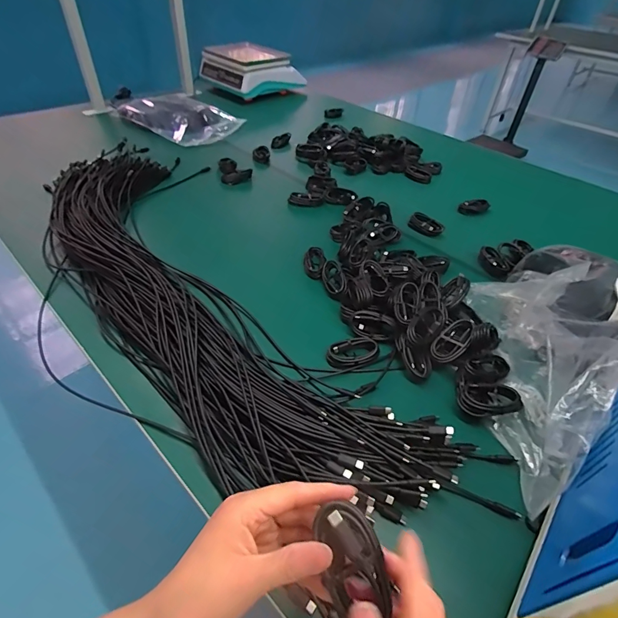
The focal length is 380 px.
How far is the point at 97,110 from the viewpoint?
1138 mm

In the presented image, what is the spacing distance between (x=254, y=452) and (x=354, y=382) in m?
0.170

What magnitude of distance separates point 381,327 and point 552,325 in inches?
9.56

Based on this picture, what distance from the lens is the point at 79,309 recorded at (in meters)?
0.592

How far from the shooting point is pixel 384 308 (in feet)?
1.935

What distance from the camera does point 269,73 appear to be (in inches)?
49.72

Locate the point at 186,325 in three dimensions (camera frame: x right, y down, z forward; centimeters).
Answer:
(-16.0, 2.1, 49.6)

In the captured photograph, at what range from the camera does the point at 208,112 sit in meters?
1.103

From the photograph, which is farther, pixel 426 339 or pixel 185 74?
pixel 185 74

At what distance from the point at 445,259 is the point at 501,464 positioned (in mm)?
379

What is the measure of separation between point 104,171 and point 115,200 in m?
0.106

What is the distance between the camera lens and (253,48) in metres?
1.429

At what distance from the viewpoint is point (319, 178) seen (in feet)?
2.948

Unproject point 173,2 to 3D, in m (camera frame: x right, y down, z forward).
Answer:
(-0.407, -0.921, 1.132)

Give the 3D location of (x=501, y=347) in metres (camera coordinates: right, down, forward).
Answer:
(0.279, 0.056, 0.548)

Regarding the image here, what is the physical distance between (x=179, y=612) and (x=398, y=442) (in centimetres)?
27.0

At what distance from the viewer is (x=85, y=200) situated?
0.699 meters

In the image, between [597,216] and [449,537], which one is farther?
[597,216]

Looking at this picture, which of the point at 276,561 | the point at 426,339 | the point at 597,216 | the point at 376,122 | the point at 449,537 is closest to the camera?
the point at 276,561

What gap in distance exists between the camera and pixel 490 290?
1.925ft

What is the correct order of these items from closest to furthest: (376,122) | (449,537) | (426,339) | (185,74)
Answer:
(449,537), (426,339), (185,74), (376,122)

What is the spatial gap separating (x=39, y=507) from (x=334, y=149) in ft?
4.881

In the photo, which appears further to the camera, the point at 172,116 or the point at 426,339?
the point at 172,116
